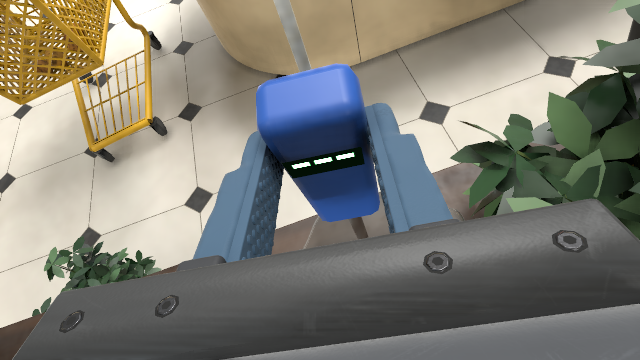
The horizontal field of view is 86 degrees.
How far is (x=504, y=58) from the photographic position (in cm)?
167.8

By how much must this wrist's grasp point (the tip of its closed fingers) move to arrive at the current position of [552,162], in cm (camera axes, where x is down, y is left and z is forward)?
(0.5, -18.4, 12.4)

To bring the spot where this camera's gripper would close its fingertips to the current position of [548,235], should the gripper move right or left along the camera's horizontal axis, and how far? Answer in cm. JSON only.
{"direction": "right", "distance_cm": 3.7}

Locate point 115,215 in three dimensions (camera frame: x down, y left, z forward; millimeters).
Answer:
(180, 1035, 1751)

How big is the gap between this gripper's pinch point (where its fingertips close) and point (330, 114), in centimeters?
3.5

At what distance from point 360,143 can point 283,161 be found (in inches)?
1.25

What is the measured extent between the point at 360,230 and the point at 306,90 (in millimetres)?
176

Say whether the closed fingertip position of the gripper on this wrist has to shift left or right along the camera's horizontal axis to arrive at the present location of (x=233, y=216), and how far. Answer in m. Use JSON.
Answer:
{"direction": "left", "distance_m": 0.027}

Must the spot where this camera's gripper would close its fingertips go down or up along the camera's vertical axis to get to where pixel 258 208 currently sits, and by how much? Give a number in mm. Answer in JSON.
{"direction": "down", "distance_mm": 28}

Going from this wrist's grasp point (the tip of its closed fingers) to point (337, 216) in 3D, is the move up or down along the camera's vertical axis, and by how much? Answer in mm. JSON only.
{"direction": "down", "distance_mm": 41}

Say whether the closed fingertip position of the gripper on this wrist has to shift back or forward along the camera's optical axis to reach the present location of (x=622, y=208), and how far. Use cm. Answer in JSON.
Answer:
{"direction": "forward", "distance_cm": 7.9}

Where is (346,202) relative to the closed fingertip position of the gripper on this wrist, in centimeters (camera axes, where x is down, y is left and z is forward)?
(3.1, -1.4, 3.8)

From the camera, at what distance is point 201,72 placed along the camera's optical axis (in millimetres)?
2140

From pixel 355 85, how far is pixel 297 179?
0.054m

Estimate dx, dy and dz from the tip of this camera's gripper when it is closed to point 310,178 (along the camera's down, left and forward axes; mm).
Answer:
(18, 5, 4)

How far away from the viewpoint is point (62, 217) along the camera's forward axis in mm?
1824

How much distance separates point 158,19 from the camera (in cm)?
254.1

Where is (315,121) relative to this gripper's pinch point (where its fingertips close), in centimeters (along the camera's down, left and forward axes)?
(-0.1, 0.2, -3.3)

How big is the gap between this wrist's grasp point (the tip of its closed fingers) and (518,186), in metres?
0.195

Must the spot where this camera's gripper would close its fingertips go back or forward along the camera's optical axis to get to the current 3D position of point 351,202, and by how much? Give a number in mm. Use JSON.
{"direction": "forward", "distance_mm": 39}
